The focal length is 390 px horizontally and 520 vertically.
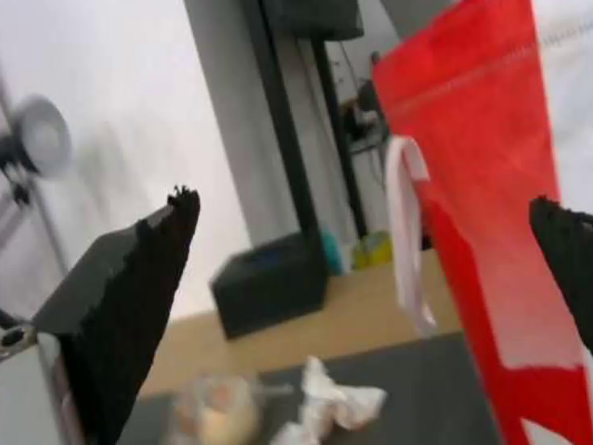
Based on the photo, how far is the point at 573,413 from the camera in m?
0.17

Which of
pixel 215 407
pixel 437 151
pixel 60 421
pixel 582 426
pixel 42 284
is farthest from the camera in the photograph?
pixel 42 284

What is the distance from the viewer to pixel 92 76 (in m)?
0.94

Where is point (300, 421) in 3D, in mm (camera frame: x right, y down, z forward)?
(6, 179, 479)

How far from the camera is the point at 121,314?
0.284 feet

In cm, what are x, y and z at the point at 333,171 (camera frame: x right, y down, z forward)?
(14.5, -14.9, 153.6)

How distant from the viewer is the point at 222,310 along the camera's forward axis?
30.17 inches

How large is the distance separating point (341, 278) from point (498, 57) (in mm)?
668

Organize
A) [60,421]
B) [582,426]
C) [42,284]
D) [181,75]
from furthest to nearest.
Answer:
[42,284] → [181,75] → [582,426] → [60,421]

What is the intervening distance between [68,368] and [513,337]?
19.0cm

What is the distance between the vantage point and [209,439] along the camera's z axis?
1.593 feet

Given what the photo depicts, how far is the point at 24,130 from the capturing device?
0.78 metres

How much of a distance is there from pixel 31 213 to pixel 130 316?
1125mm

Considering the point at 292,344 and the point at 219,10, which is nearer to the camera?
the point at 292,344

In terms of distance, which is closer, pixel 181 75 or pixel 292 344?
pixel 292 344

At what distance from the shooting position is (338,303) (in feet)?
2.38

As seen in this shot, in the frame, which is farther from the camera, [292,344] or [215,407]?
[292,344]

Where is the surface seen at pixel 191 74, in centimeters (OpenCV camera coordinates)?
(-22.1, -23.7, 85.3)

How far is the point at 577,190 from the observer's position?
0.15 metres

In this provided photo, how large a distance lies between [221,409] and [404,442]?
0.22 m

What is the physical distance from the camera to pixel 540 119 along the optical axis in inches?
6.06

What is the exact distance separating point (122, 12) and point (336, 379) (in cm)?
74.1

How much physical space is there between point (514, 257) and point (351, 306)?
52.1cm
